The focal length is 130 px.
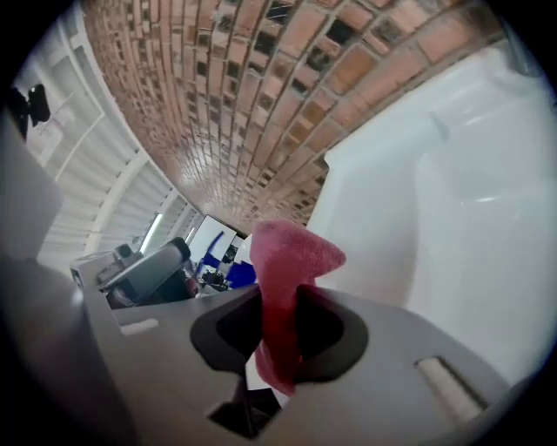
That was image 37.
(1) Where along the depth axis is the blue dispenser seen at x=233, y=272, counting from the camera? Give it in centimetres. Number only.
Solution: 11.7
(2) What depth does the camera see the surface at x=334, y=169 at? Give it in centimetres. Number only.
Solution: 33.4
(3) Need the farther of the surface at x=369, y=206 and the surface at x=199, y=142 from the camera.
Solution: surface at x=199, y=142
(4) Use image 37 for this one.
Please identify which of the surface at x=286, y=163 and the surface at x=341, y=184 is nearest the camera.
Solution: surface at x=341, y=184
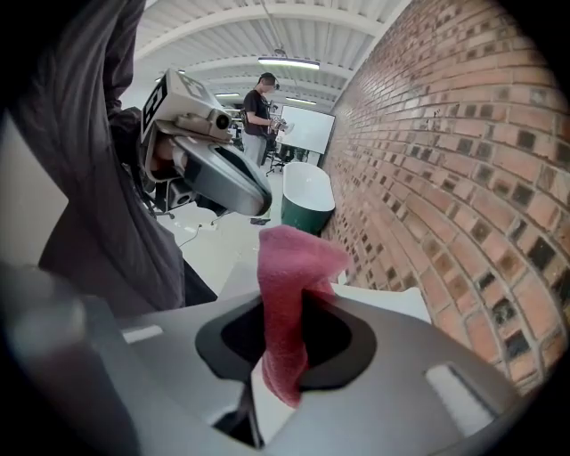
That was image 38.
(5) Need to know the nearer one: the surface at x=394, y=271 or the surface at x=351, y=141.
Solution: surface at x=394, y=271
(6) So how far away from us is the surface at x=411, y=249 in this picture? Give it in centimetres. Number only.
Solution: 35.6
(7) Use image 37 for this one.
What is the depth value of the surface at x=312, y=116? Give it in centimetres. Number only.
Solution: 28.3
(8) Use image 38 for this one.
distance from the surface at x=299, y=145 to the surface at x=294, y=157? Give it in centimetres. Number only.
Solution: 47.3
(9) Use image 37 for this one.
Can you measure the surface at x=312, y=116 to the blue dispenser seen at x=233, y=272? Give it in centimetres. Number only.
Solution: 37.7
